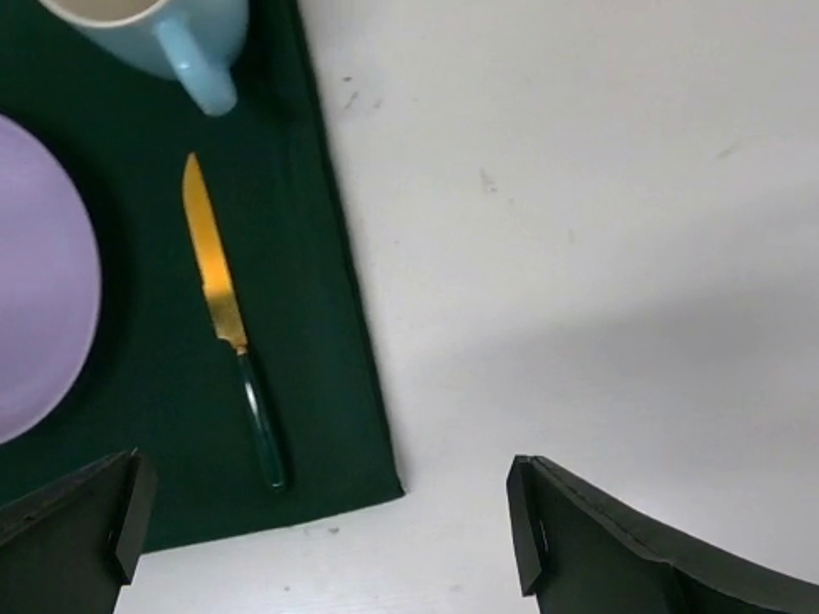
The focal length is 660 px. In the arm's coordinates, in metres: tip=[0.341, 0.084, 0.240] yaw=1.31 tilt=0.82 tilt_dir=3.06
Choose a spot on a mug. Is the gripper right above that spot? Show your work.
Mug: at (153, 21)
Where the gripper would land: (417, 392)
Error right in the image ≈ -0.098 m
Error up in the image ≈ 0.157 m
Image right, in the arm's axes = (cos(yaw), sin(yaw)) = (cos(1.31), sin(1.31)) = (0.258, 0.966)
Image up, in the arm's axes = (-sin(yaw), cos(yaw)) = (-0.966, 0.258)
Move = error right × image right + error up × image up = -0.098 × (0.258, 0.966) + 0.157 × (-0.966, 0.258) = (-0.177, -0.054) m
Goal = tip + move = (0.341, 0.084) + (-0.177, -0.054) = (0.164, 0.030) m
Distance to move = √((-0.177)² + (-0.054)²) = 0.185 m
Lined up (within 0.02 m)? 0.185 ≥ 0.02, so no
